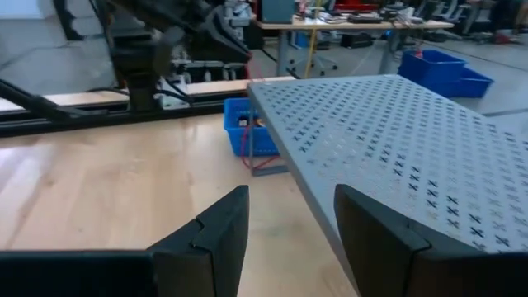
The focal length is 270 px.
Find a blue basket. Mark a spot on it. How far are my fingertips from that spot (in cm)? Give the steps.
Where the fingertips would meet: pixel (291, 195), depth ≈ 10.9 cm
Blue basket: pixel (439, 68), depth ≈ 274.2 cm
Forward = object depth − fingertip depth = 274.2 − 10.9 = 263.3 cm
Right of the fingertips ≈ 179.1 cm
Down from the fingertips ≈ -85.5 cm
Straight-line distance = √(forward² + right² + down²) = √(263.3² + 179.1² + (-85.5)²) = 329.7 cm
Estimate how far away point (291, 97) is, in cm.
28.9
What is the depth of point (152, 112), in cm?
51.4
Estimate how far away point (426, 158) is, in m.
0.203
